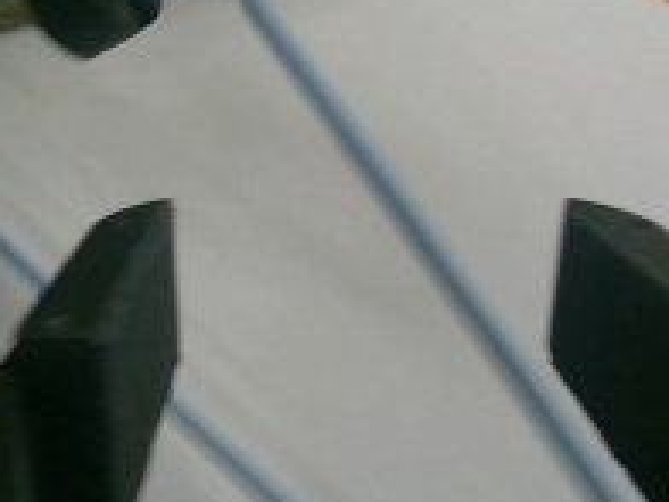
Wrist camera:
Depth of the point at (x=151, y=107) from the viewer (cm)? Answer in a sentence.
The estimated depth of the point at (x=151, y=107) from the camera is 35.3 cm.
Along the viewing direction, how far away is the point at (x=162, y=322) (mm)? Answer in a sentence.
The z-distance from the camera to the point at (x=162, y=322) is 93 mm.
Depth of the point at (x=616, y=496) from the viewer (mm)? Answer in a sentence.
The point at (x=616, y=496) is at a depth of 253 mm.
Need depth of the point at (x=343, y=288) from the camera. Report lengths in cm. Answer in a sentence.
The camera is separated from the point at (x=343, y=288) by 30.3 cm.
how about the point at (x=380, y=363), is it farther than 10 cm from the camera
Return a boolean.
true
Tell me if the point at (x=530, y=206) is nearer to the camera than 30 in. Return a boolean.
true
